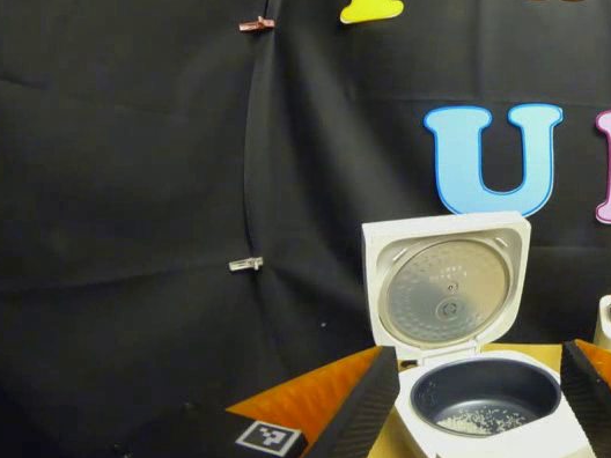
Give me the depth of point (291,245).
Answer:
41 inches
What depth does the camera see the white rice cooker located at (493,442) at?
Answer:
11 inches
In this picture, how far from the camera is point (510,316)?
Answer:
19 inches
At what distance from the camera does point (365,135) appear?
Answer:
36 inches
From where this photo was taken, how far away is point (242,89)?
Answer:
39 inches
How far off is point (457,263) from whoever took this picture?
Answer:
18 inches
From the camera, how far is point (446,201)?
Answer:
33 inches
